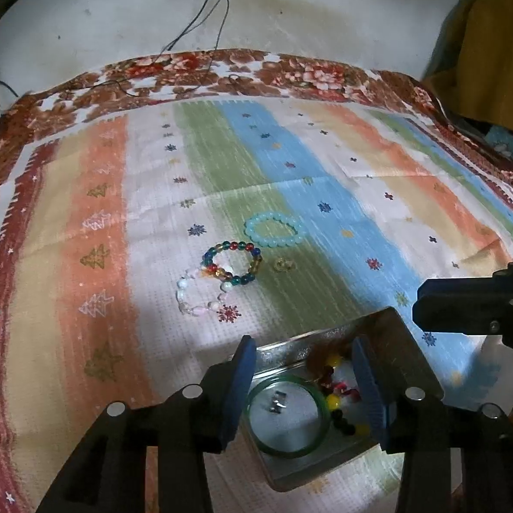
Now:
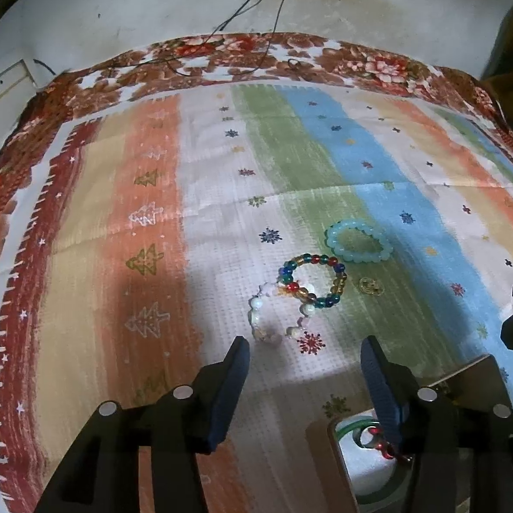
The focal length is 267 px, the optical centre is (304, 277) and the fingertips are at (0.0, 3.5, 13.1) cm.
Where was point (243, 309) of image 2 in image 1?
[171, 289]
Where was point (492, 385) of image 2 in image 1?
[399, 337]
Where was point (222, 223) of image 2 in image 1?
[157, 223]
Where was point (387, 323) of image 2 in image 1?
[301, 295]
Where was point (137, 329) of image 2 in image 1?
[88, 312]
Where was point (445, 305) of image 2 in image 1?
[359, 278]
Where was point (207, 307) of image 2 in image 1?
[143, 289]
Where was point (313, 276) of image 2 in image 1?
[232, 259]
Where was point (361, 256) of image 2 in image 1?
[276, 241]
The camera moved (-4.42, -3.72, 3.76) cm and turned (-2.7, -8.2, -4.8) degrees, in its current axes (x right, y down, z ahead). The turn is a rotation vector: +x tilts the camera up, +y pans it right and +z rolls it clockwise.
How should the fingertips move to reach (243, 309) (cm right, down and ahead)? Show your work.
Match in image 1: (171, 289)
Lens distortion: noticeable, but triangulation still works here
With the camera's turn undone = (171, 289) rotated by (2.7, 8.2, 4.8) degrees = (216, 267)
Disparity in y = 267 − 309 = -42 px
Pixels from centre = 267 − 277 = -10 px
Depth = (focal length × move down − pixels from centre × move ahead) ÷ disparity = (267 × (-3.72) − (-10) × 3.76) ÷ (-42) = (-993.24 − (-37.6)) ÷ (-42) = -955.64 ÷ (-42) = 22.8 cm
Right of the camera ≈ -5.4 cm
Down from the camera ≈ 2.8 cm
Offset = (right, down, depth) − fingertips = (-5.4, 2.8, 22.8) − (0.0, 3.5, 13.1) = (-5.4, -0.7, 9.7) cm
Would the fingertips close on that exact spot? no
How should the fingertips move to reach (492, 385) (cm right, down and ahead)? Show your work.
Match in image 1: (399, 337)
Lens distortion: too large to triangulate
Depth ≈ 15.9 cm
Right of the camera ≈ 14.9 cm
Down from the camera ≈ 8.5 cm
Offset = (right, down, depth) − fingertips = (14.9, 8.5, 15.9) − (0.0, 3.5, 13.1) = (14.9, 5.0, 2.8) cm
Would the fingertips close on that exact spot? no
